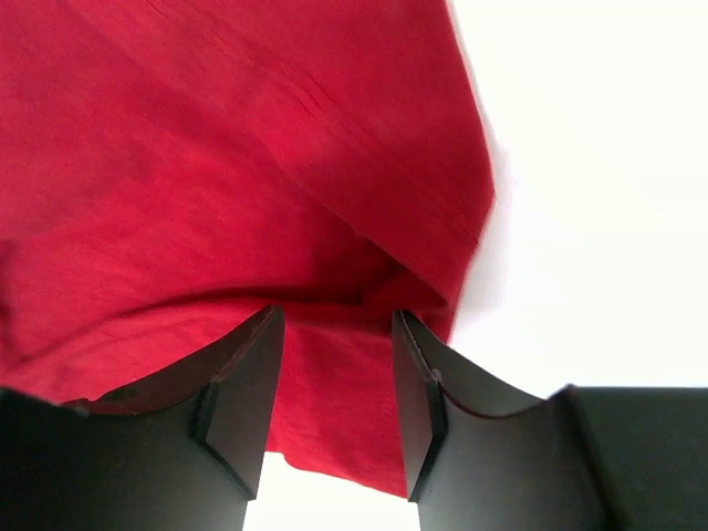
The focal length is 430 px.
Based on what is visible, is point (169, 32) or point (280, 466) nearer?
point (169, 32)

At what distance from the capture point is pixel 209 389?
8.0 cm

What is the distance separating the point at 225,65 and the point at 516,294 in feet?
0.419

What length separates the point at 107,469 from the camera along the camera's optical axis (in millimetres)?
52

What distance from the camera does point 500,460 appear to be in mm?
52

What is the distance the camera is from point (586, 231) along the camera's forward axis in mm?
147

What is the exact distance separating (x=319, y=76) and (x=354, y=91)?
0.035ft

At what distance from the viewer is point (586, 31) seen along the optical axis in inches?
4.46

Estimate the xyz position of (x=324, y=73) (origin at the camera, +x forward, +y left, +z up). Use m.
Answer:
(0.121, 0.008, 0.056)

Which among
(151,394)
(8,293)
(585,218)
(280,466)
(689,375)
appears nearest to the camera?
(151,394)

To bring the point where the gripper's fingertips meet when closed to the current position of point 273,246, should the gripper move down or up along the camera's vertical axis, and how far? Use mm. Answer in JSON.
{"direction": "up", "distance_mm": 27}

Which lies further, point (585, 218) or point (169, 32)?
point (585, 218)

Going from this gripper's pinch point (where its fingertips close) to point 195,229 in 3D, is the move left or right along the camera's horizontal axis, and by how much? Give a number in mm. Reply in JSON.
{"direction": "left", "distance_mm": 56}

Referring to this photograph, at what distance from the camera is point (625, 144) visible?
128 mm

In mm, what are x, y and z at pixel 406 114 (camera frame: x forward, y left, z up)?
(124, -15, 45)

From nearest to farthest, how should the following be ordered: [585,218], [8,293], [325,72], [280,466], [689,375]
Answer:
[325,72] < [585,218] < [689,375] < [8,293] < [280,466]

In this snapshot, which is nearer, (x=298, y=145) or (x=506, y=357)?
(x=298, y=145)

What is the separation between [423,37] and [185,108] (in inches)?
3.07

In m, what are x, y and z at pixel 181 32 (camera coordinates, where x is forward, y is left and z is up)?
(0.120, 0.048, 0.067)

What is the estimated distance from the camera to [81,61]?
5.39 inches

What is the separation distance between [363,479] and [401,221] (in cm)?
13.8

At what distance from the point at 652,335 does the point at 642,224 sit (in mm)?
54

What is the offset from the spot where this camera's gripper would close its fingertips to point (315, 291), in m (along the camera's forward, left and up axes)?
(0.026, 0.009, 0.009)

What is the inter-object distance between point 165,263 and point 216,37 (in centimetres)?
9.8

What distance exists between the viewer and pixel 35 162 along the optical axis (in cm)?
15.6

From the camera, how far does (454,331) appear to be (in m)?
0.182

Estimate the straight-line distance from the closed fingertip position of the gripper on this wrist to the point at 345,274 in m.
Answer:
0.025
